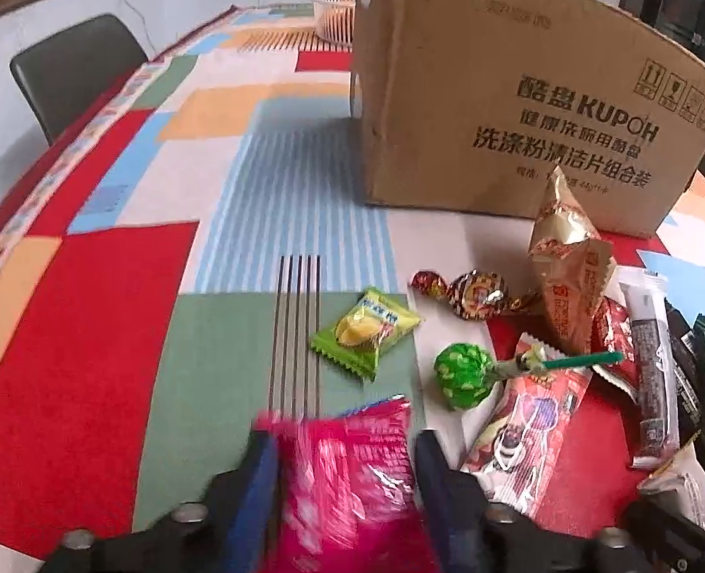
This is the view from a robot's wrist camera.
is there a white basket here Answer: yep
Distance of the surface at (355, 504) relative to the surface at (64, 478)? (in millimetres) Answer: around 118 millimetres
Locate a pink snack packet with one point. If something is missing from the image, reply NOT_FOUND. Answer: (349, 494)
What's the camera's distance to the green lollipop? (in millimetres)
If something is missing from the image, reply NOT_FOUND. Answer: around 135 millimetres
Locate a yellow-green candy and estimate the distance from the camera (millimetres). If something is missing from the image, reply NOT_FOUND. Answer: (365, 333), 150 millimetres
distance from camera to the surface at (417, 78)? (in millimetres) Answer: around 163 millimetres
